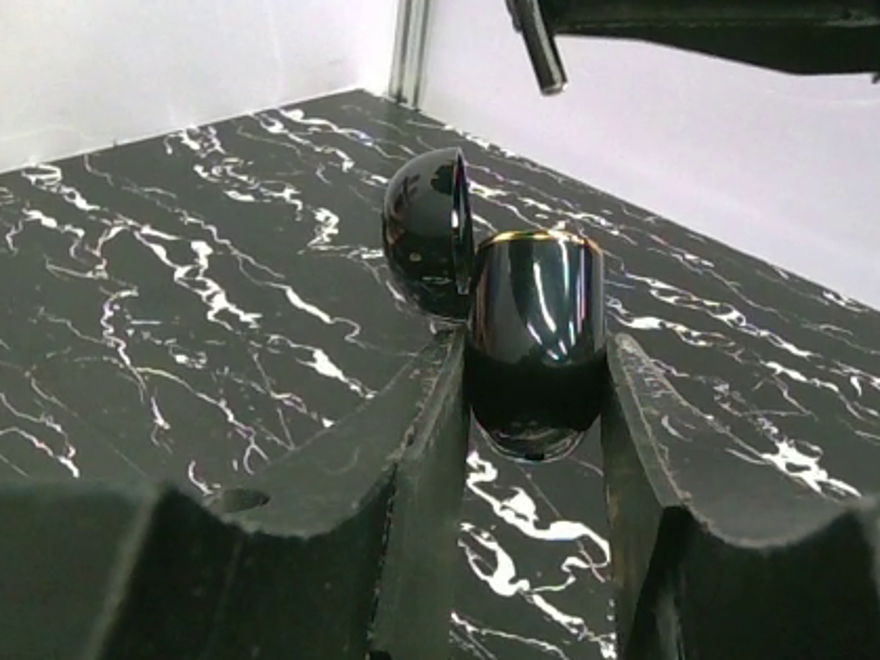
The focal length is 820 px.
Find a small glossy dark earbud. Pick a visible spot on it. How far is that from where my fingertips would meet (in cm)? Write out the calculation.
Where the fingertips would meet: at (532, 358), depth ≈ 14.9 cm
Small glossy dark earbud: at (425, 217), depth ≈ 14.0 cm
Forward = object depth - fingertip depth = 14.0 - 14.9 = -0.9 cm
Right of the fingertips ≈ -1.8 cm
Down from the fingertips ≈ -2.5 cm
Total distance = sqrt(forward^2 + right^2 + down^2) = sqrt((-0.9)^2 + (-1.8)^2 + (-2.5)^2) = 3.2 cm
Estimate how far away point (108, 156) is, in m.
0.694
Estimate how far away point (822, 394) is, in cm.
58.1
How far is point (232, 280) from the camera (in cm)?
57.1
